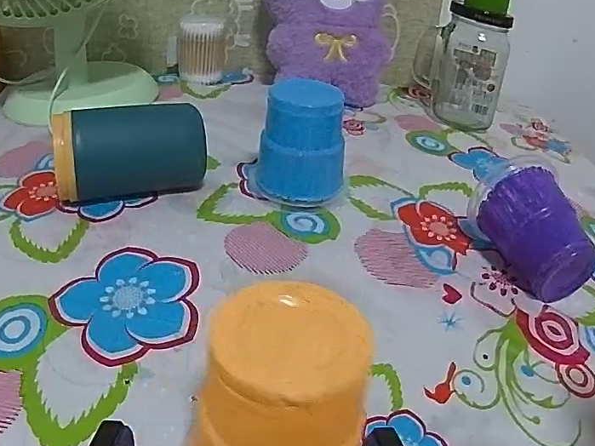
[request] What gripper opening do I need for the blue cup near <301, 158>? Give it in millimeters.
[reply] 59 mm
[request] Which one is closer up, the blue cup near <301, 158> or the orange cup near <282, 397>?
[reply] the orange cup
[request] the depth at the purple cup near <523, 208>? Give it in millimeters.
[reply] 301 mm
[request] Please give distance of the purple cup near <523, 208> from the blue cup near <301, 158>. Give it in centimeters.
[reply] 15.4 cm
